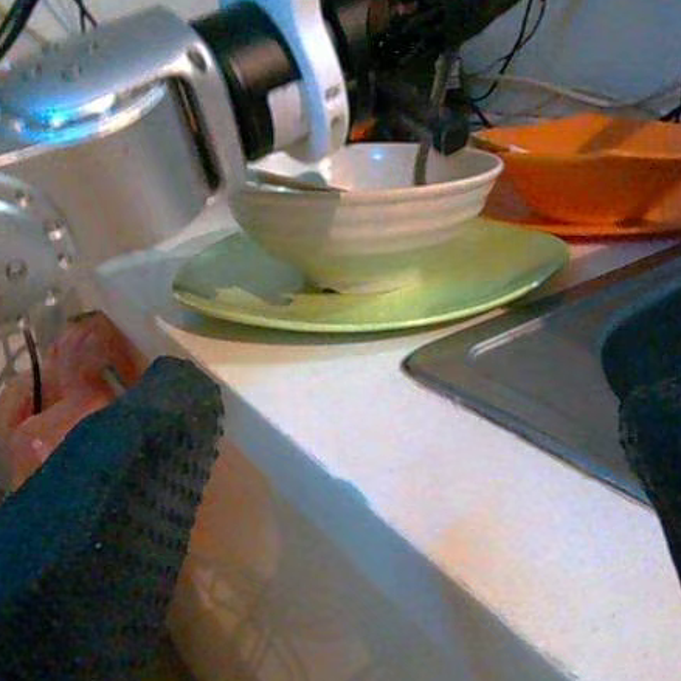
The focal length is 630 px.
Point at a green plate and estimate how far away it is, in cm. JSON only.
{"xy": [494, 261], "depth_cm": 35.1}
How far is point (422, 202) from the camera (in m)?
0.280
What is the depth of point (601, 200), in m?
0.415
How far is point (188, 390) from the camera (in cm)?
8.9
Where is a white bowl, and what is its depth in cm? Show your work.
Pixel: (363, 239)
Edges: (236, 217), (470, 217)
Apparent size = 470 − 236 = 234 px
Physical size ≈ 11.7 cm
Distance from the camera = focal length × physical size / apparent size = 630 × 11.7 / 234 = 31.5 cm
